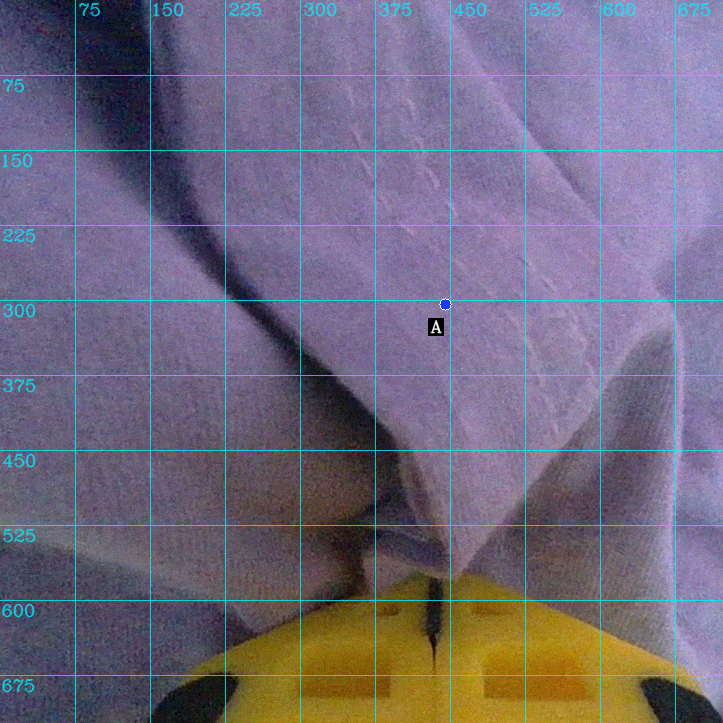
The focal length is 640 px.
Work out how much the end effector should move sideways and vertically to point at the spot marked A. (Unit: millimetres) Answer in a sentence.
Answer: Move 1 mm to the right and 43 mm up to align with the spot marked A.
